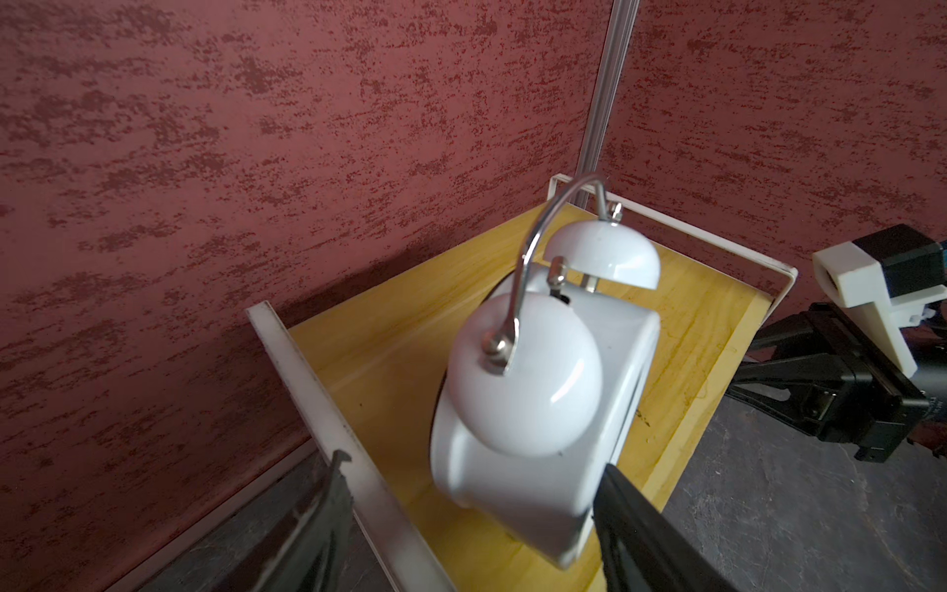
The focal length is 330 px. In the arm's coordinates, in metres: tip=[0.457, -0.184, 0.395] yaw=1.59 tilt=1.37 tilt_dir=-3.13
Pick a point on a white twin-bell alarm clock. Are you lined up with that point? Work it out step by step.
White twin-bell alarm clock: pixel (543, 410)
Going straight down, the gripper lands at: (470, 481)
Offset right in the picture ≈ 0.015 m
Offset up in the picture ≈ -0.001 m
Picture right, in the arm's axes = (cos(yaw), sin(yaw)) = (cos(1.59), sin(1.59)) = (-0.019, 1.000)
Picture up, in the arm's axes = (-sin(yaw), cos(yaw)) = (-1.000, -0.019)
Move = offset right * picture right + offset up * picture up = 0.015 * (-0.019, 1.000) + (-0.001) * (-1.000, -0.019) = (0.001, 0.015) m
Goal = tip + move = (0.457, -0.184) + (0.001, 0.015) = (0.458, -0.169) m
Distance to move = sqrt(0.001^2 + 0.015^2) = 0.015 m
Lined up (within 0.02 m)? 0.015 < 0.02, so yes
